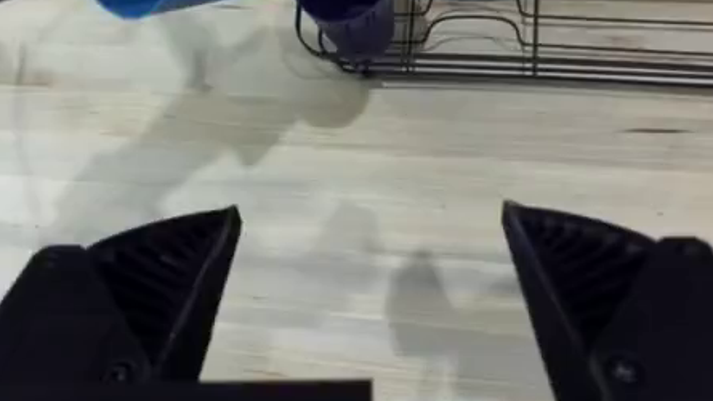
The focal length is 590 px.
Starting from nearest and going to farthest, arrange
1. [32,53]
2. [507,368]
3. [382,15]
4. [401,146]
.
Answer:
[382,15]
[507,368]
[401,146]
[32,53]

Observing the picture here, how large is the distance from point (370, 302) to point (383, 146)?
138 mm

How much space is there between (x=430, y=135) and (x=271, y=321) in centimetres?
21.6

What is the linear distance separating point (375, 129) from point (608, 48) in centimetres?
21.6

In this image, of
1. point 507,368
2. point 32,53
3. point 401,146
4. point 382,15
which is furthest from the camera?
point 32,53

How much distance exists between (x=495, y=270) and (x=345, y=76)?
0.221 metres

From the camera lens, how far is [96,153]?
1.866ft

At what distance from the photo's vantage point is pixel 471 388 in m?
0.494

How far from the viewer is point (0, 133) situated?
587 mm

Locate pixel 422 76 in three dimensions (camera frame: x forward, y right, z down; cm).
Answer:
(52.9, 6.0, -11.4)

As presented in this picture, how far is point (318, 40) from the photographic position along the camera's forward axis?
550mm

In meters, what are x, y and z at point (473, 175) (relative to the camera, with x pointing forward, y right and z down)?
(0.513, 0.103, -0.022)

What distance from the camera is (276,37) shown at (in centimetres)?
55.7

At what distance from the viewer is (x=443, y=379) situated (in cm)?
49.8

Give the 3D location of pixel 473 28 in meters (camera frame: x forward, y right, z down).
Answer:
(0.527, 0.107, -0.158)

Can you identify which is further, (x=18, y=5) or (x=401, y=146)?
(x=18, y=5)

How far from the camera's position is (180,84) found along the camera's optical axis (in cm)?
56.5

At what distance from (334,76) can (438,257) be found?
19.2cm

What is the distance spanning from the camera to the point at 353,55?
1.640 ft

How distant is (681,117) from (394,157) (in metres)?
0.247

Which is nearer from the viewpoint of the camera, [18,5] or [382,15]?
[382,15]

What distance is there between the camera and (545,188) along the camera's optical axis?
503 mm

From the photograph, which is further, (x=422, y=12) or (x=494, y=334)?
(x=422, y=12)
